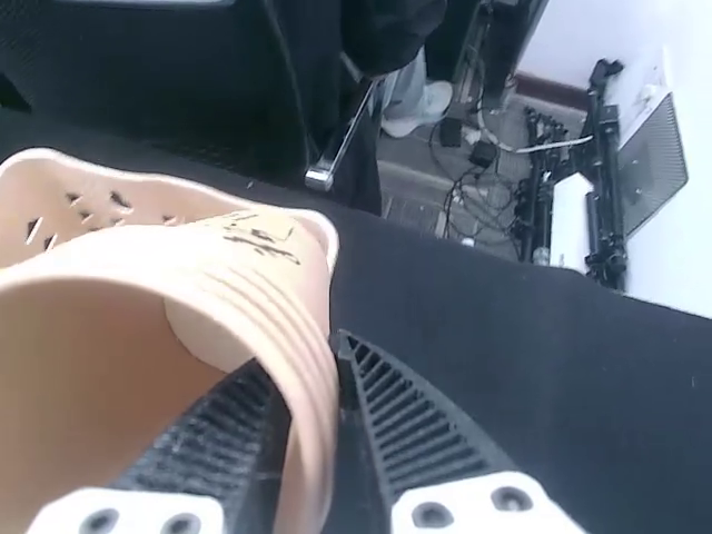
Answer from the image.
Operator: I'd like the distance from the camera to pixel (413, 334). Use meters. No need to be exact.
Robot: I'd estimate 0.38 meters.
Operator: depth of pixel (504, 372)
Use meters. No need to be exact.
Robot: Looks like 0.37 meters.
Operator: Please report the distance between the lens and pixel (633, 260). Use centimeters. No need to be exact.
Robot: About 79 centimeters.
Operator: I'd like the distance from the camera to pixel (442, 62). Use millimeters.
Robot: I'd estimate 1074 millimeters.
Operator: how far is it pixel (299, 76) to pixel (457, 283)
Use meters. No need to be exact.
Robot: They're about 0.22 meters apart.
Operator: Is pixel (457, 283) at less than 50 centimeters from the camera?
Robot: yes
